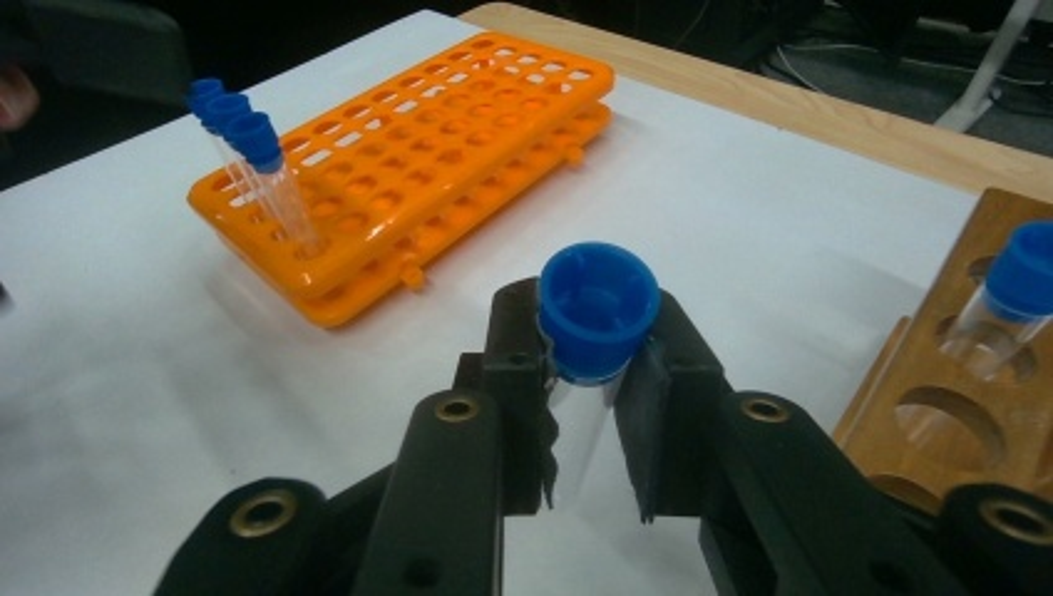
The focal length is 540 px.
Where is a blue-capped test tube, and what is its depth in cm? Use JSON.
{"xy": [249, 132], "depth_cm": 20.1}
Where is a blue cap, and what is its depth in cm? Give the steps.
Position in the image: (597, 289)
Endpoints: (599, 244), (599, 383)
Apparent size = 383 - 244 = 139 px
Real size ≈ 2.3 cm
Depth = focal length · real size / apparent size = 540 · 2.3 / 139 = 8.9 cm
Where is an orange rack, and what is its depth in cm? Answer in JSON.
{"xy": [425, 152], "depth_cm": 29.9}
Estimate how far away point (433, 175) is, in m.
0.290
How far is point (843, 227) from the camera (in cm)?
29.7
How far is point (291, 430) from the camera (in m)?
0.244
